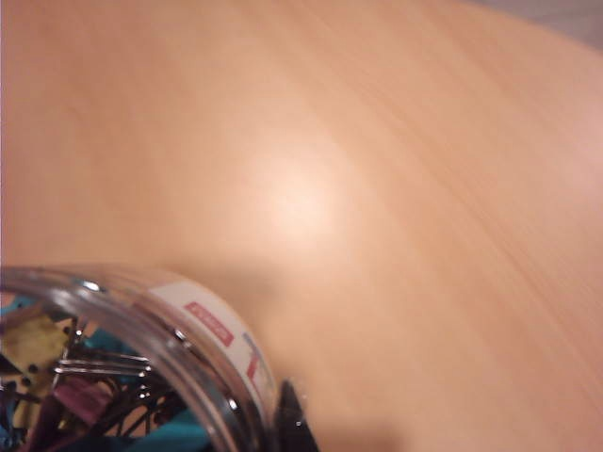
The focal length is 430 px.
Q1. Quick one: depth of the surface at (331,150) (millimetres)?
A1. 319 mm.

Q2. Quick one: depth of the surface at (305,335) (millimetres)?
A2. 255 mm.

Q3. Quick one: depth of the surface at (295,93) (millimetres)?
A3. 347 mm.

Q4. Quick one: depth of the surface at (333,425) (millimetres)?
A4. 233 mm.

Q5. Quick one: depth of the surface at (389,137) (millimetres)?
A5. 322 mm.

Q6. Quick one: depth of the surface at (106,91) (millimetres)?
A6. 355 mm.

